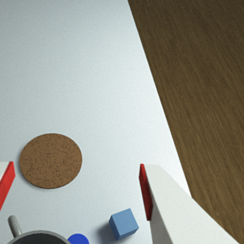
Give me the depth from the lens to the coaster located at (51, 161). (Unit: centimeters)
42.4 centimeters
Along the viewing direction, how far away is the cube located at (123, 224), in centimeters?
36.2 centimeters
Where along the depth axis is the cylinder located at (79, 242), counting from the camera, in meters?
0.334 meters
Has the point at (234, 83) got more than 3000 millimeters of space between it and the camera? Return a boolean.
false
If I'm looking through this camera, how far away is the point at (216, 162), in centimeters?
136.2 centimeters
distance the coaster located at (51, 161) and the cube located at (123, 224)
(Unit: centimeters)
14.9 centimeters
